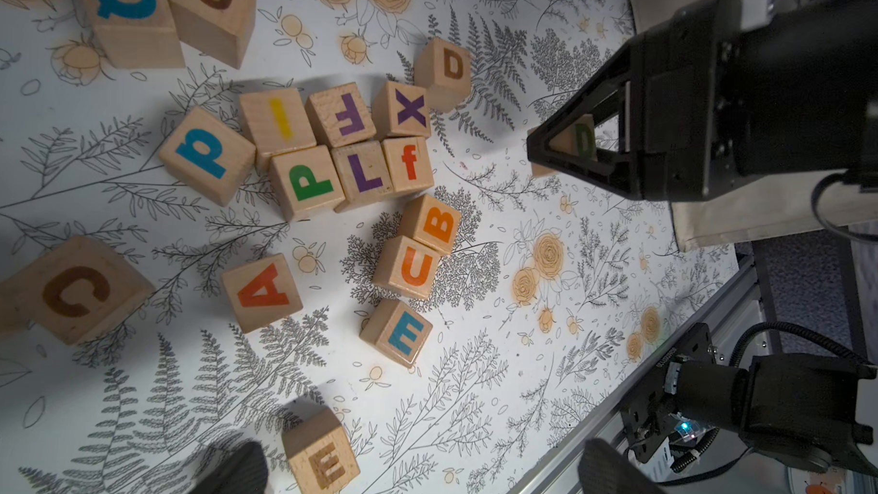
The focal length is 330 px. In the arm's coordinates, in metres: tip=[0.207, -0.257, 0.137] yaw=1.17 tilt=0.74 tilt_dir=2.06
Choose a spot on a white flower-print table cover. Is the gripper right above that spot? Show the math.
White flower-print table cover: at (88, 431)
Where the gripper would land: (321, 372)
Offset right in the picture ≈ -0.105 m
Offset up in the picture ≈ -0.013 m
Picture right, in the arm's axes = (cos(yaw), sin(yaw)) = (cos(1.17), sin(1.17)) = (0.390, 0.921)
Picture up, in the arm's axes = (-sin(yaw), cos(yaw)) = (-0.921, 0.390)
Move = offset right × picture right + offset up × picture up = -0.105 × (0.390, 0.921) + (-0.013) × (-0.921, 0.390) = (-0.029, -0.102) m
Target = tip + move = (0.207, -0.257) + (-0.029, -0.102) = (0.178, -0.359) m
Length of the move = √((-0.029)² + (-0.102)²) = 0.106 m
Lined up (within 0.02 m)? 0.106 ≥ 0.02, so no
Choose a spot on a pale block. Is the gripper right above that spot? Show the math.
Pale block: at (316, 443)
Where the gripper would land: (321, 372)
Offset right in the picture ≈ -0.009 m
Offset up in the picture ≈ -0.028 m
Picture right, in the arm's axes = (cos(yaw), sin(yaw)) = (cos(1.17), sin(1.17)) = (0.390, 0.921)
Picture up, in the arm's axes = (-sin(yaw), cos(yaw)) = (-0.921, 0.390)
Move = offset right × picture right + offset up × picture up = -0.009 × (0.390, 0.921) + (-0.028) × (-0.921, 0.390) = (0.022, -0.019) m
Target = tip + move = (0.207, -0.257) + (0.022, -0.019) = (0.229, -0.276) m
Length of the move = √(0.022² + (-0.019)²) = 0.029 m
Lined up (within 0.02 m)? 0.029 ≥ 0.02, so no
